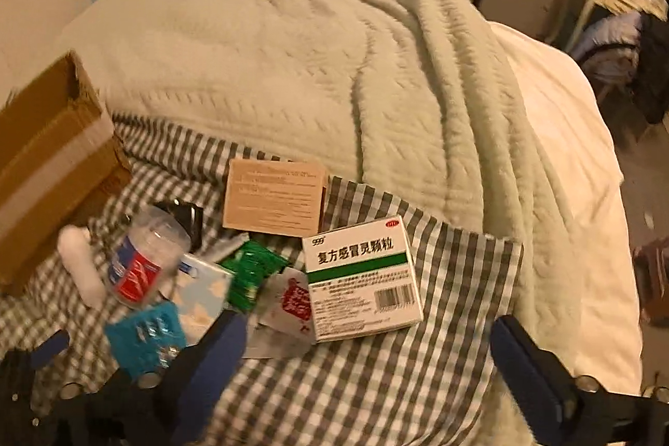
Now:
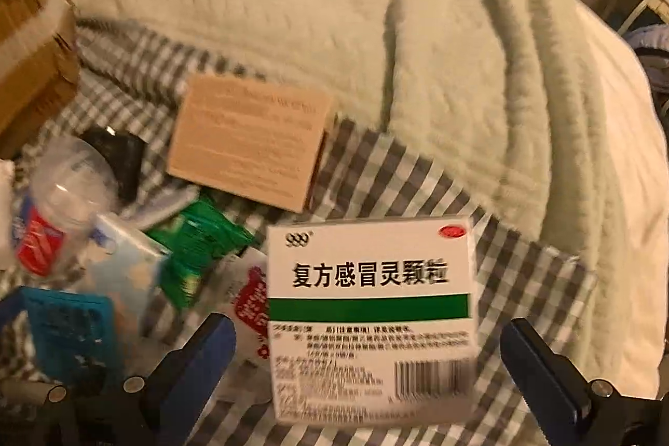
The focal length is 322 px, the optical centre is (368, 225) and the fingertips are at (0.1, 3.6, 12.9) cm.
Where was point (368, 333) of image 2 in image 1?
[358, 279]
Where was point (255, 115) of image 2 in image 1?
[278, 183]
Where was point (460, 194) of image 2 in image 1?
[416, 212]
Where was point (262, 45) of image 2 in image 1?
[271, 134]
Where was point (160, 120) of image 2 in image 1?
[206, 193]
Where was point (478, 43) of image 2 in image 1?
[418, 104]
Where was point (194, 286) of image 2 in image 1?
[254, 294]
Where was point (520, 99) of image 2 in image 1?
[452, 138]
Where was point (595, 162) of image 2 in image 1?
[520, 168]
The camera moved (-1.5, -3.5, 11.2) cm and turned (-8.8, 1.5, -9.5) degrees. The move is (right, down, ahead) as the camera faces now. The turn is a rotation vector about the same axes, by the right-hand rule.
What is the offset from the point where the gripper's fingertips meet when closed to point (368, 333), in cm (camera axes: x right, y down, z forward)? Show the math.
Match in image 1: (358, 279)
Lens distortion: small
With the camera's turn undone = (358, 279) rotated by (8.8, -1.5, 9.5) degrees = (345, 226)
Parallax in y = 226 - 333 = -107 px
Pixels from centre = 226 - 225 = 1 px
Depth = (focal length × move down - pixels from centre × move ahead) / parallax = (322 × (-3.5) - 1 × 11.2) / (-107) = (-1127 - 11.2) / (-107) = -1138.2 / (-107) = 10.6 cm
Right of the camera ≈ 0.0 cm
Down from the camera ≈ 3.8 cm
Offset = (right, down, depth) - fingertips = (0.0, 3.8, 10.6) - (0.1, 3.6, 12.9) = (-0.1, 0.2, -2.3) cm
Would closing now pinch that exact spot? yes
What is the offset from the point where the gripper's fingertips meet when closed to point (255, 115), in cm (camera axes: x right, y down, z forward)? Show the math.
Match in image 1: (278, 183)
Lens distortion: too large to triangulate
Estimated depth ≈ 17.5 cm
Right of the camera ≈ -6.7 cm
Down from the camera ≈ -6.5 cm
Offset = (right, down, depth) - fingertips = (-6.7, -6.5, 17.5) - (0.1, 3.6, 12.9) = (-6.8, -10.1, 4.6) cm
Would closing now pinch that exact spot? no
